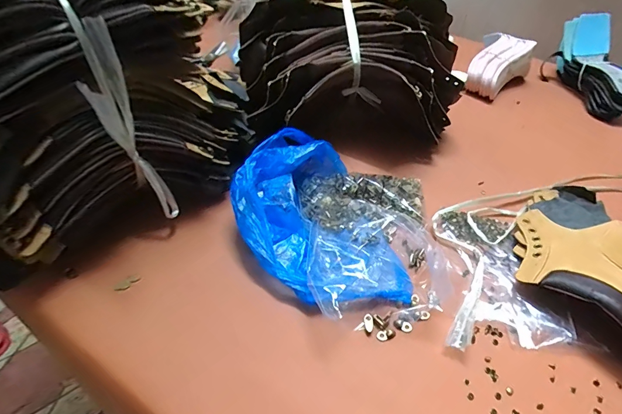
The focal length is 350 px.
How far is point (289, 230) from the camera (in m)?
0.368
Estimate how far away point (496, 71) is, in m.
0.679
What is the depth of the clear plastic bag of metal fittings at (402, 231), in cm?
41.4
